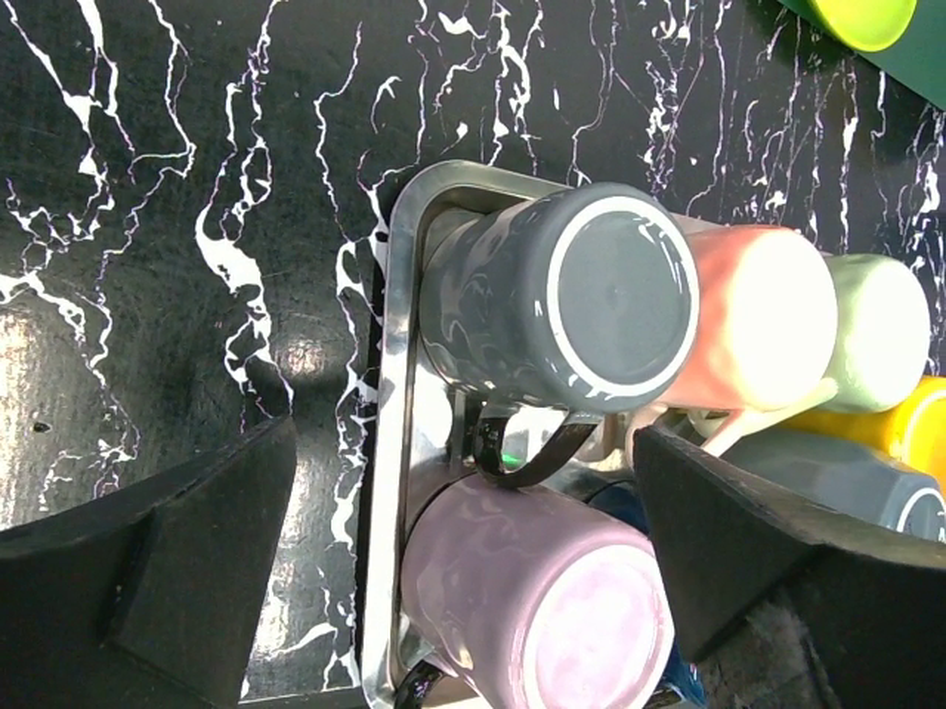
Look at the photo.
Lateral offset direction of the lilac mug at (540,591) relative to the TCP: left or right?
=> Right
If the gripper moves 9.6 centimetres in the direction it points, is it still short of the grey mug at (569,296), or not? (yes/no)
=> No
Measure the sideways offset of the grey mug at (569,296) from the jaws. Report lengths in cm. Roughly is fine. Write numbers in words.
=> Right by three centimetres
